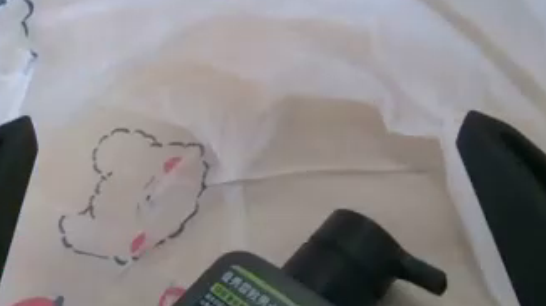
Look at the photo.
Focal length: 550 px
In this image, the depth of the spot at (298, 102) is roughly 254 mm.
The spot at (305, 139) appears at a camera distance of 252 mm.
From where the picture was taken, the spot at (471, 214) is about 207 mm away.
The spot at (71, 226) has a depth from the camera of 244 mm.
The scene depth at the spot at (243, 0) is 217 mm.
Of the pair the spot at (347, 288) and the spot at (255, 84), the one farther out is the spot at (255, 84).
